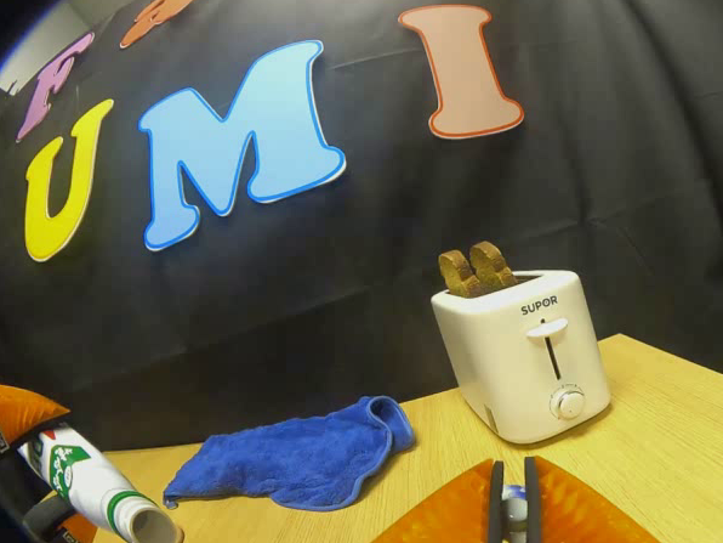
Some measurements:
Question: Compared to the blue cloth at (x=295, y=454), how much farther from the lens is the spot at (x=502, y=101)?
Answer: 6.1 inches, approximately.

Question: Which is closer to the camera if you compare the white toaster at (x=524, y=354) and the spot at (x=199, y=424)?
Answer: That would be the white toaster at (x=524, y=354).

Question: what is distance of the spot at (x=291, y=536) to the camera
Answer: The camera is 10.7 inches from the spot at (x=291, y=536).

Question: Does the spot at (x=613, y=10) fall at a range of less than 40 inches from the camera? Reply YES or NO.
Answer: YES

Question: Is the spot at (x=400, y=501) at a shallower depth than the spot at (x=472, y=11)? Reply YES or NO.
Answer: YES

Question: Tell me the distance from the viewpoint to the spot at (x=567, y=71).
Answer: 21.1 inches, roughly.

